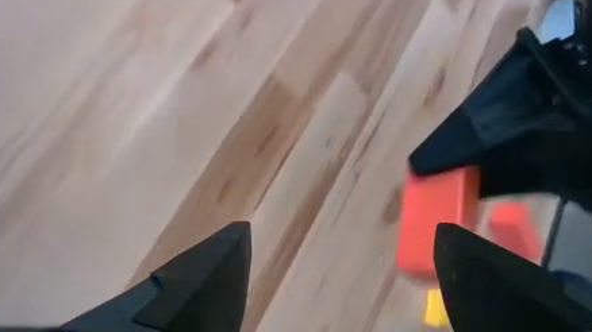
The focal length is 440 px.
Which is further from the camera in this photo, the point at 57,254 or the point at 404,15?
the point at 404,15

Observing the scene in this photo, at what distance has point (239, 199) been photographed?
11.04 inches

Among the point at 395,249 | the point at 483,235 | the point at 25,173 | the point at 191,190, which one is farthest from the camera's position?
the point at 483,235

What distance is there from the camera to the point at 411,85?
381mm

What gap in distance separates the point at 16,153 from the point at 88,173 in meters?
0.03

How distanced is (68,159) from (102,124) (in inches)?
0.98

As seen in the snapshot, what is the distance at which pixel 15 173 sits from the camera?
8.37 inches

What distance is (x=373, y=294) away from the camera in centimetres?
34.4

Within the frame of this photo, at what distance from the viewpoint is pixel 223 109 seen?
277 millimetres

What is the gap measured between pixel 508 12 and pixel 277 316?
42.0 centimetres

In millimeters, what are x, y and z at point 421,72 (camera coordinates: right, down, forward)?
(112, -84, 390)

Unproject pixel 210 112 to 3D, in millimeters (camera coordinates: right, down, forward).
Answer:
(-52, -33, 271)

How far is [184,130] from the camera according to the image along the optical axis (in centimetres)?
26.1

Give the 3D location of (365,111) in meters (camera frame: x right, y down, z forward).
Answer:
(0.056, -0.043, 0.348)

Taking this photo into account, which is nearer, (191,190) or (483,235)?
(191,190)

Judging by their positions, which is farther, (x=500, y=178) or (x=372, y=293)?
(x=372, y=293)

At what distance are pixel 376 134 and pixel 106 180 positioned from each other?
20.7cm

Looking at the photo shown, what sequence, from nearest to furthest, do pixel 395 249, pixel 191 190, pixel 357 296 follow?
pixel 191 190
pixel 357 296
pixel 395 249

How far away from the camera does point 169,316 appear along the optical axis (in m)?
0.06

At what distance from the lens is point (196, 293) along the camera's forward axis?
0.07 metres

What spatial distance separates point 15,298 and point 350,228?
215mm

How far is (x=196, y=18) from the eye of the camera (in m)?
0.27

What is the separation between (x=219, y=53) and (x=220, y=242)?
0.679ft
